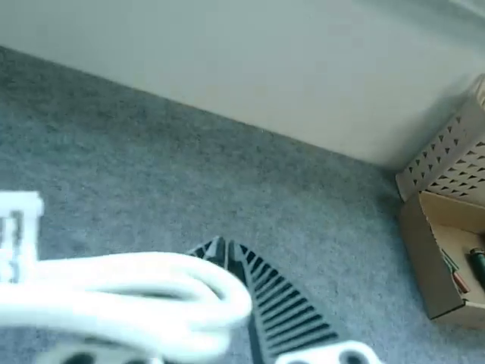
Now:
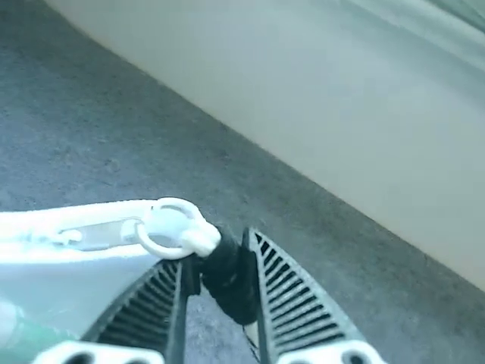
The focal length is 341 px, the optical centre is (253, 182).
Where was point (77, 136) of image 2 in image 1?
out of view
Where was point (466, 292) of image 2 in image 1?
[333, 182]
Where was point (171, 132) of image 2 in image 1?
out of view
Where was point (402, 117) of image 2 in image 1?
[243, 30]
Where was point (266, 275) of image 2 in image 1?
on the gripper
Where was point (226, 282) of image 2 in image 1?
moved
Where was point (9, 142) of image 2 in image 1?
out of view
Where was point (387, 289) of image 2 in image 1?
[263, 198]
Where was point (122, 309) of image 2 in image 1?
on the gripper
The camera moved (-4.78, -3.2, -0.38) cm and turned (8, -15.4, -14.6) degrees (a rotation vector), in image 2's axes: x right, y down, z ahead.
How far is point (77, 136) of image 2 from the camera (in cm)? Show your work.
Same point in image 1: out of view, so can't triangulate
Estimated depth ≈ 40.1 cm
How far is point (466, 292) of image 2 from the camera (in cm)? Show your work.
Same point in image 1: (333, 182)
Lens distortion: small
Corrected for the turn = (333, 182) rotated by (-8, 15.4, 14.6) degrees = (431, 268)
Shift in x = 431 - 466 = -35 px
Pixels from centre = 431 - 253 = 178 px
Depth = (focal length * move right - pixels from centre * move ahead) / shift = (341 * (-4.78) - 178 * (-0.38)) / (-35) = (-1629.98 - (-67.64)) / (-35) = -1562.34 / (-35) = 44.6 cm
